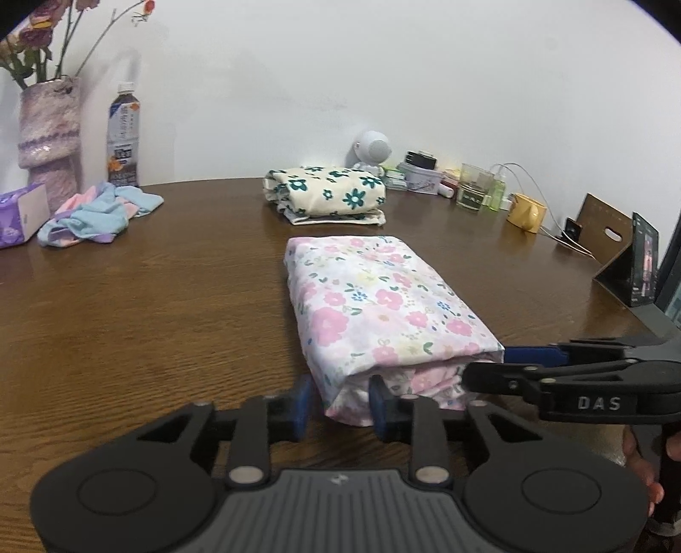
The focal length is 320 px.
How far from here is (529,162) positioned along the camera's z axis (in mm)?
922

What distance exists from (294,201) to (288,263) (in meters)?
0.152

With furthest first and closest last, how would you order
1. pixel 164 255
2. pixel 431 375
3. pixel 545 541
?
pixel 164 255 → pixel 431 375 → pixel 545 541

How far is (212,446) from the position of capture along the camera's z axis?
83mm

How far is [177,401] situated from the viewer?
16.4 cm

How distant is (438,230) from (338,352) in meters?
0.419

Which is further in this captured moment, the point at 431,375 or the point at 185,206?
the point at 185,206

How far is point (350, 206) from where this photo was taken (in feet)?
1.399

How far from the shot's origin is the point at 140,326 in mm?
208

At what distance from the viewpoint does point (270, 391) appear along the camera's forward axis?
0.186 metres

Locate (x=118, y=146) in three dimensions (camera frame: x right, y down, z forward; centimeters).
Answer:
(-39.1, -28.3, 40.0)

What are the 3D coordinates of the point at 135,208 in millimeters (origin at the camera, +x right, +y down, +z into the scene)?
(-292, -142, 367)

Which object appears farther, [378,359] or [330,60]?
[330,60]

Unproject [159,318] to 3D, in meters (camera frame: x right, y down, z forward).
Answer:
(-0.142, 0.008, 0.220)

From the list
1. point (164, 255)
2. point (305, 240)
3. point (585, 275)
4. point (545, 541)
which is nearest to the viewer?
point (545, 541)

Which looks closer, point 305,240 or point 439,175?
point 305,240

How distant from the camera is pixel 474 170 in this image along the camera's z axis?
26.55 inches

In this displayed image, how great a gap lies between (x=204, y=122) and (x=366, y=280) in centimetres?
54.5

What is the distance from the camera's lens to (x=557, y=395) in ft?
0.420

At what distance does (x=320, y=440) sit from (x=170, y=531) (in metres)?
0.132

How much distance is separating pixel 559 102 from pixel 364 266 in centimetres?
127.8

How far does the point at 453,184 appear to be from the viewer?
0.753m

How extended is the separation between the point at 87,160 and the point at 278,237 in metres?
0.474
